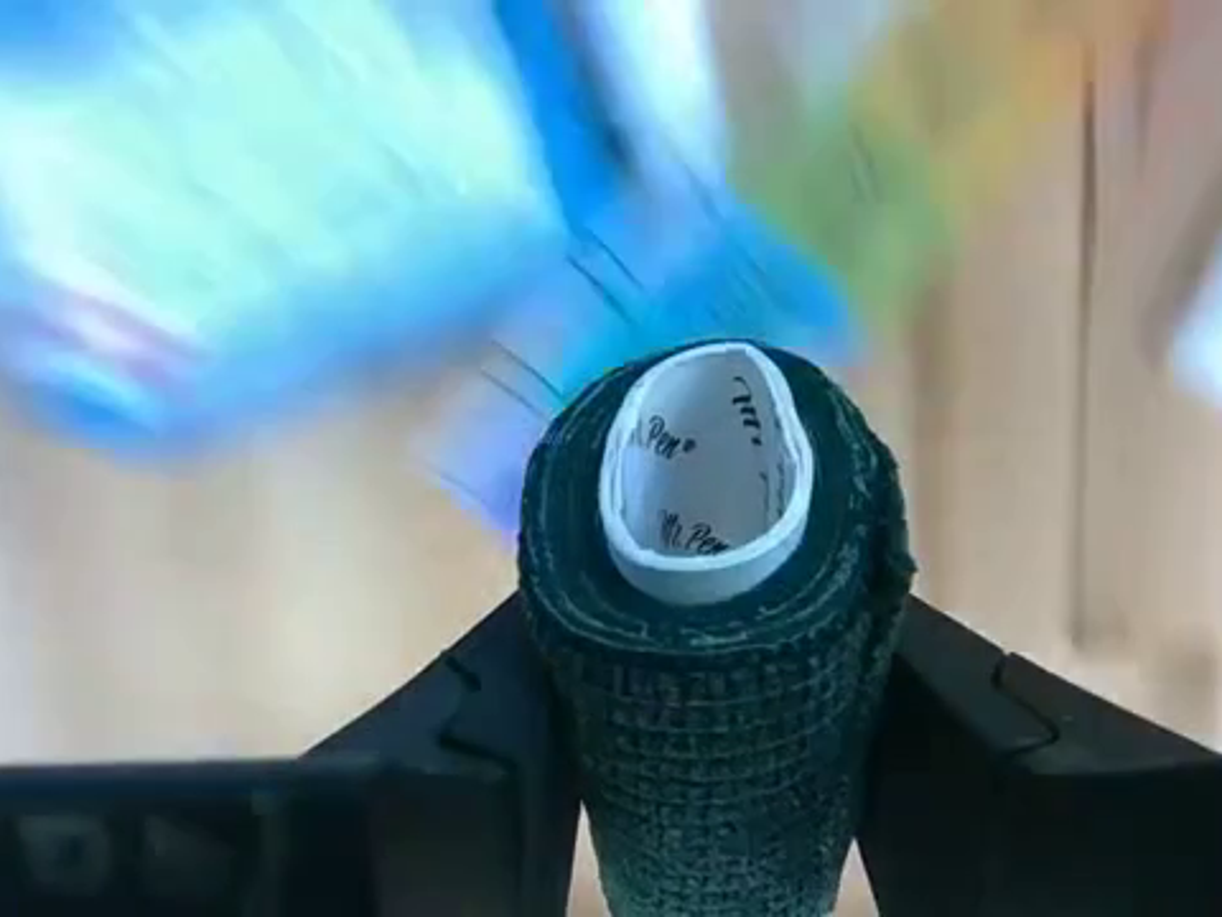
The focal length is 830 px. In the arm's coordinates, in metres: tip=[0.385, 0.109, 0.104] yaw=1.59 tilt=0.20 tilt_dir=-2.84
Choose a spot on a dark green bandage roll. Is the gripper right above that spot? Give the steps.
Dark green bandage roll: at (716, 599)
Where the gripper would land: (719, 596)
Error right in the picture ≈ -0.002 m
Error up in the picture ≈ 0.014 m
Picture right, in the arm's axes = (cos(yaw), sin(yaw)) = (cos(1.59), sin(1.59)) = (-0.019, 1.000)
Picture up, in the arm's axes = (-sin(yaw), cos(yaw)) = (-1.000, -0.019)
Move = error right × picture right + error up × picture up = -0.002 × (-0.019, 1.000) + 0.014 × (-1.000, -0.019) = (-0.014, -0.002) m
Goal = tip + move = (0.385, 0.109) + (-0.014, -0.002) = (0.371, 0.107) m
Distance to move = √((-0.014)² + (-0.002)²) = 0.014 m
Lined up (within 0.02 m)? 0.014 < 0.02, so yes
